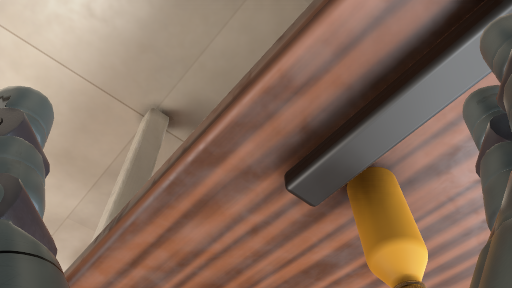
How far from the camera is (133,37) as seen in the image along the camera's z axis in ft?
3.768

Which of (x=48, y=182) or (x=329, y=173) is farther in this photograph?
(x=48, y=182)

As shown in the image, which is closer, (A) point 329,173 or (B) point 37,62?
(A) point 329,173

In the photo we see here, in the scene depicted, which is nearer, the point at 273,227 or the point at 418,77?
the point at 418,77

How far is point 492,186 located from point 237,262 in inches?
20.34

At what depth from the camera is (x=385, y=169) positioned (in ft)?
1.550

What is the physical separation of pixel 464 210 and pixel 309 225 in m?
0.201

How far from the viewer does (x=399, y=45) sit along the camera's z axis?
0.389m

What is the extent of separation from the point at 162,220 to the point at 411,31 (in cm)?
37.1

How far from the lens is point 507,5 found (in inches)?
12.78

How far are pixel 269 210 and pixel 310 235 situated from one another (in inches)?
2.93

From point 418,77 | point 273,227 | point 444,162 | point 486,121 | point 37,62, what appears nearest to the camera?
point 486,121

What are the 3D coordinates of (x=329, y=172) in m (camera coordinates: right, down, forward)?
(0.077, 0.030, 0.424)

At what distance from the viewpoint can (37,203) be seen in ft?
0.302

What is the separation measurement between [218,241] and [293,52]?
28.9cm

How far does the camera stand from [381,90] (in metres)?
0.395

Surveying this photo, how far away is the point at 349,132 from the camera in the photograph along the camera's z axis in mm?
400

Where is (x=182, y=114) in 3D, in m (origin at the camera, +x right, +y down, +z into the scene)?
(-0.237, -0.095, 1.300)

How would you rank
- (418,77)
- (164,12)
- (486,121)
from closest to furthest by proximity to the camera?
(486,121) < (418,77) < (164,12)

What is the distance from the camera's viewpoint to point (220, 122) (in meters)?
0.443

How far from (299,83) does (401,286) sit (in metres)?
0.216

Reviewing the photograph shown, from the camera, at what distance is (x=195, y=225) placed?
535mm

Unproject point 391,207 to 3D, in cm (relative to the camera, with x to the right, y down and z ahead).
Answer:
(14.1, 6.6, 41.9)
